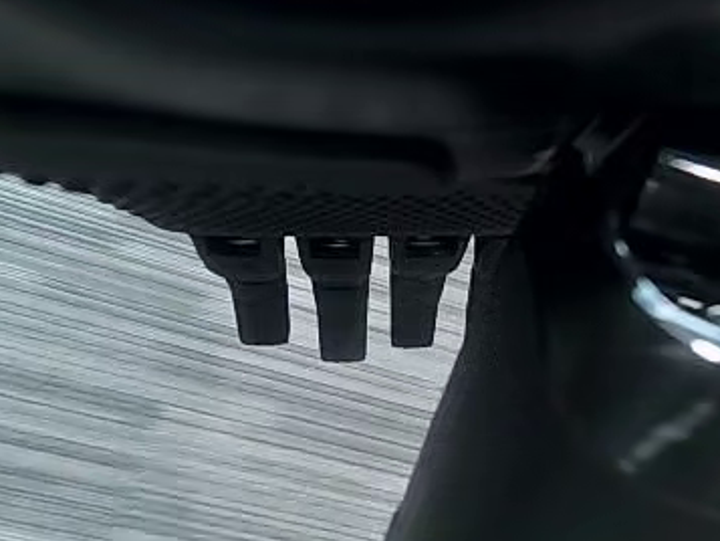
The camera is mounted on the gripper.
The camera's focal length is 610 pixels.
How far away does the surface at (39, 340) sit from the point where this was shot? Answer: approximately 0.557 metres
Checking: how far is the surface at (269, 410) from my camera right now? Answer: approximately 0.570 metres
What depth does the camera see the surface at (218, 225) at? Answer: approximately 0.086 metres
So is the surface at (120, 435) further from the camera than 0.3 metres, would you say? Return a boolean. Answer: true
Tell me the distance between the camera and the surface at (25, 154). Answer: approximately 0.068 metres
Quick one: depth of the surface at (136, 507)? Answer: approximately 0.524 metres
